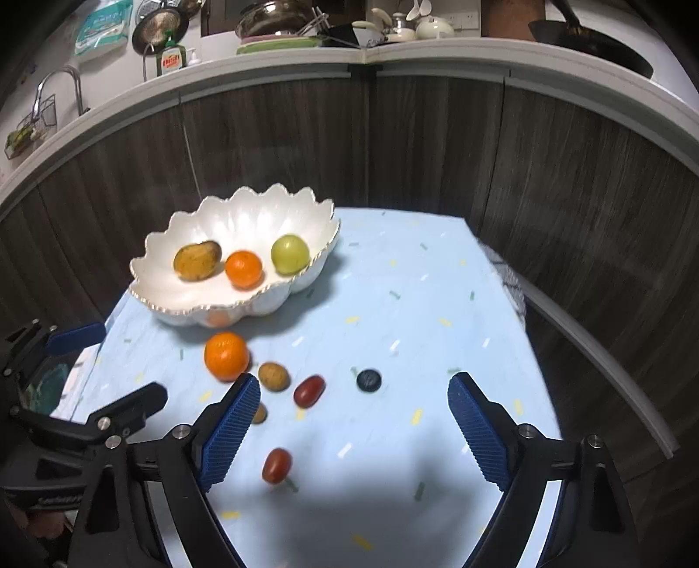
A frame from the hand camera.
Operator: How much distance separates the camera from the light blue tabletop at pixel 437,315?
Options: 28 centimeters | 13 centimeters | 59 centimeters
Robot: 28 centimeters
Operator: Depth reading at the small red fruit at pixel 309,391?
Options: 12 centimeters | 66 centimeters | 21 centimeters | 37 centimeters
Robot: 21 centimeters
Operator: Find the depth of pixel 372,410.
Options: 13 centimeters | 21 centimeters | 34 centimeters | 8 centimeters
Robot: 21 centimeters
